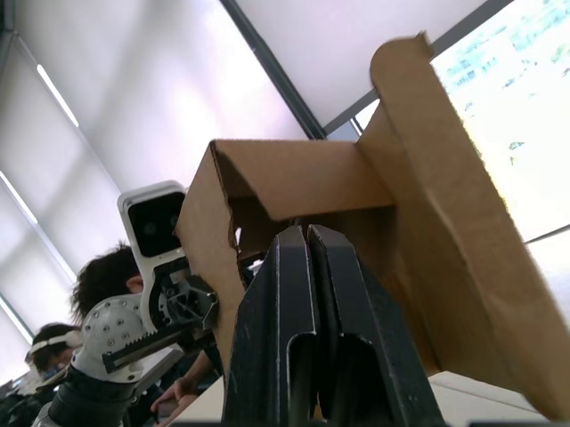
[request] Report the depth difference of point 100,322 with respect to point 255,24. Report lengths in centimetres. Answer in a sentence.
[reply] Depth difference is -58.0 cm.
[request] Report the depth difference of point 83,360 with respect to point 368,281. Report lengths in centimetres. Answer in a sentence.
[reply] Depth difference is 19.2 cm.
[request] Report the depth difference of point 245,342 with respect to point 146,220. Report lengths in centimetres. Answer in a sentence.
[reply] Depth difference is -16.7 cm.
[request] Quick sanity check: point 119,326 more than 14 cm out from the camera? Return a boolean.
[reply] true
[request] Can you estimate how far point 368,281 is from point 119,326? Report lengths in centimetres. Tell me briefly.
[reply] Just about 25.7 cm.
